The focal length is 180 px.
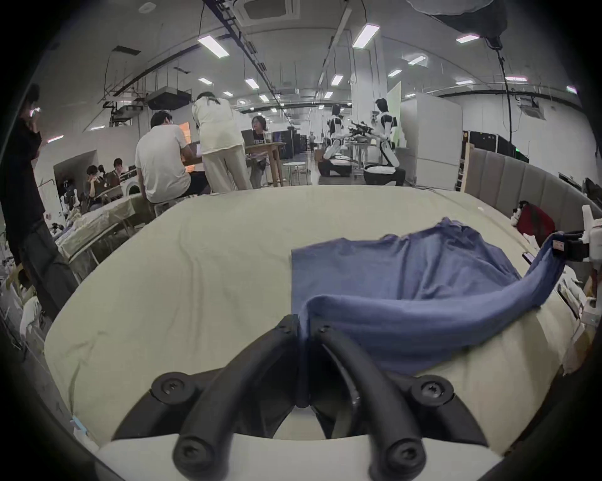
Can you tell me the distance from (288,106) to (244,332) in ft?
26.250

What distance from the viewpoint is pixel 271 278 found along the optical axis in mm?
342

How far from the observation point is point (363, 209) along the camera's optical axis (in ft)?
2.088

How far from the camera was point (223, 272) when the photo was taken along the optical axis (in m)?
0.362

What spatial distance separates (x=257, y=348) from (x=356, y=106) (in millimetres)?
6204

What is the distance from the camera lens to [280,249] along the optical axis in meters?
0.428

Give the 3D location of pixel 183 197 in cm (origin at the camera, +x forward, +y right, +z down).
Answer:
(126.5, -99.7, -37.0)

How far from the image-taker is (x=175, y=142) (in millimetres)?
1050

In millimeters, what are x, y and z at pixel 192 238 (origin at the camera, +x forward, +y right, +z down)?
(512, -353, -9)

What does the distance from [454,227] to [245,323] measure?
1.907 feet

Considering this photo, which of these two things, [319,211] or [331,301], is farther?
[319,211]

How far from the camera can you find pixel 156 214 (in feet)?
3.984

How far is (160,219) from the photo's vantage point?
28.47 inches

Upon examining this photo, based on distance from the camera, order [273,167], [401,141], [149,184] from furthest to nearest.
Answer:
[401,141] → [273,167] → [149,184]

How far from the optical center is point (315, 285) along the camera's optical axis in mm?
316

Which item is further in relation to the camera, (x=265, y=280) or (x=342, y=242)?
(x=342, y=242)

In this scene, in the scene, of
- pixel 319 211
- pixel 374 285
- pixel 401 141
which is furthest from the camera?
pixel 401 141

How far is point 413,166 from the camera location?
2654 millimetres

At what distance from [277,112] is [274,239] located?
25.464 feet

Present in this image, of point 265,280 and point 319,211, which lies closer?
point 265,280

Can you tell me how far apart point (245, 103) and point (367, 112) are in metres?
4.960

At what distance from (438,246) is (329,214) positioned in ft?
1.167

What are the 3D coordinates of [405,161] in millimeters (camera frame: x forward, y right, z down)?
(2886, 2018, -1553)
